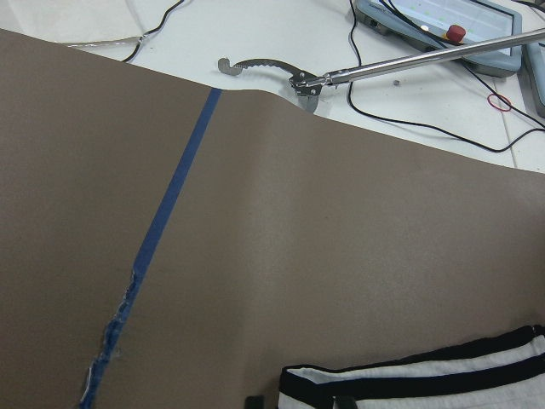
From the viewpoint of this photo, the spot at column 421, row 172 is 36.3 cm away.
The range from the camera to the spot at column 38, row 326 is 23.1 cm.
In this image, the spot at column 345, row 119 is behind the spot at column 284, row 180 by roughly 22.6 cm.
